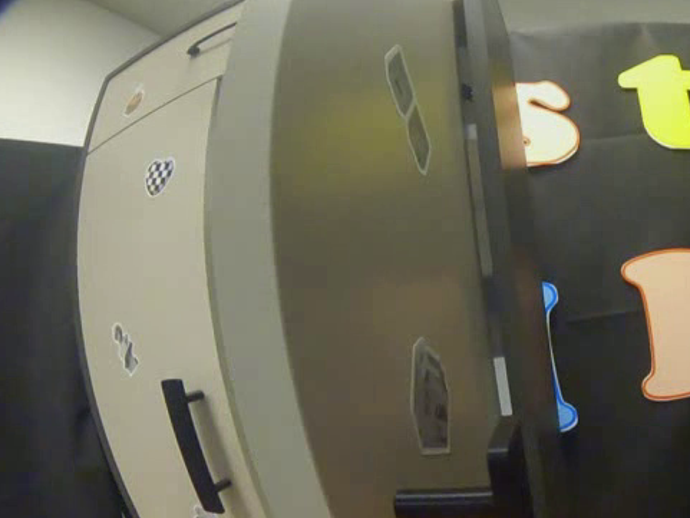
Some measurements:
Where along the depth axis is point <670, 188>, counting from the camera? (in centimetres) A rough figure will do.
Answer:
Its depth is about 72 centimetres.
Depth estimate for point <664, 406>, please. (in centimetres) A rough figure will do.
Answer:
It's about 64 centimetres away.
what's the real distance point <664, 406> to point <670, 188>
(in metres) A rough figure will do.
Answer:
Close to 0.49 metres.
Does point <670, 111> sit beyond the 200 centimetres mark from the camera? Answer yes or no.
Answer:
No
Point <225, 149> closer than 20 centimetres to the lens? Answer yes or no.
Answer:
Yes
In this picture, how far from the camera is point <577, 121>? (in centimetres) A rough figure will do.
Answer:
Close to 82 centimetres.
